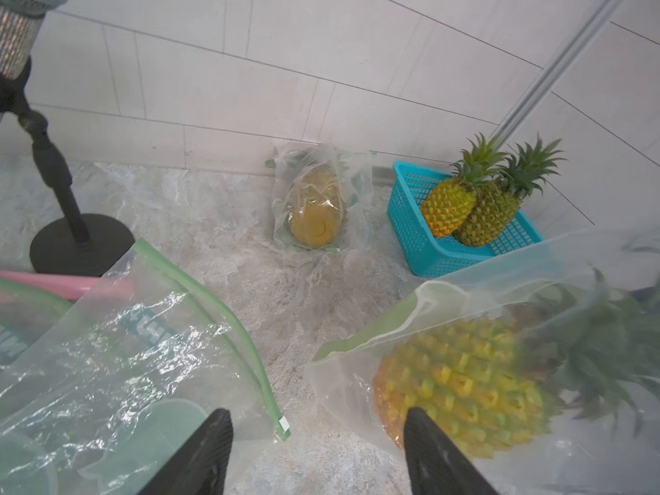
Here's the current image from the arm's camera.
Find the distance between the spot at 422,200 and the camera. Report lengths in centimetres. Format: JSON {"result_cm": 70.6}
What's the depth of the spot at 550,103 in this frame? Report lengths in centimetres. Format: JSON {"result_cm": 70.7}
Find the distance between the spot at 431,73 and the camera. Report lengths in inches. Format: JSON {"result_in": 23.5}
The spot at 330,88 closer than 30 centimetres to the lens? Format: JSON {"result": false}
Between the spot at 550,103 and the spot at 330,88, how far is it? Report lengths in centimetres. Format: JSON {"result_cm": 55.8}
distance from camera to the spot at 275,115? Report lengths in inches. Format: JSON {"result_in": 21.9}
